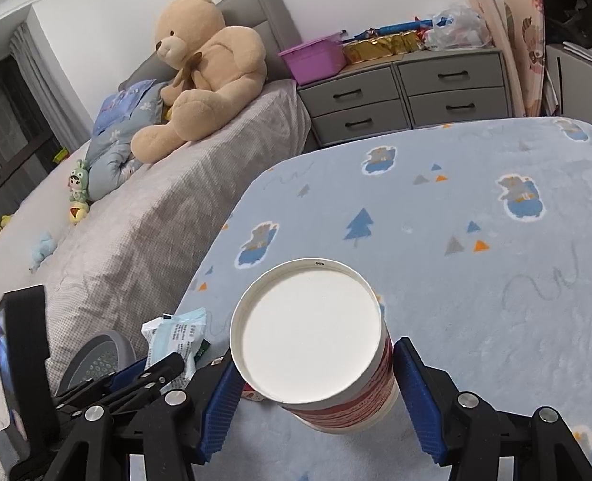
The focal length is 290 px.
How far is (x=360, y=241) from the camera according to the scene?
12.57 inches

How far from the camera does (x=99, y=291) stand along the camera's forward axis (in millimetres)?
520

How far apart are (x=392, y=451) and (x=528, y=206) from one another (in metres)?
0.28

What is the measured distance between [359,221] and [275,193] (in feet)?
0.65

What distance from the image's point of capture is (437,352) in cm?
19.1

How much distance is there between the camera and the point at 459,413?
0.06m

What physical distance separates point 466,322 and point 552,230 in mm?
143

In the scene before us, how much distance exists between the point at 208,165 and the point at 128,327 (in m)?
0.49

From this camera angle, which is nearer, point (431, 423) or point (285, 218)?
point (431, 423)

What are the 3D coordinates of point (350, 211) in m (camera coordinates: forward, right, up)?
(0.367, 0.068, 0.037)

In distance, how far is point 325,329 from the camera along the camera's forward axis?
0.297 ft

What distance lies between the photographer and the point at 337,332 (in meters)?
0.09

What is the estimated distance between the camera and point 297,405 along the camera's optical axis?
0.255 ft

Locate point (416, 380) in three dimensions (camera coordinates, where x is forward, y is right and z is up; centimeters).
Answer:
(7.8, 3.7, -4.3)

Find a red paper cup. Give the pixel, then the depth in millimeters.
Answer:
[317,345], 87 millimeters

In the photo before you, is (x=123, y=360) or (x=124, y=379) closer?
(x=124, y=379)

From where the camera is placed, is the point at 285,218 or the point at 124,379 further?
the point at 285,218

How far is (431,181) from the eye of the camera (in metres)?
0.34
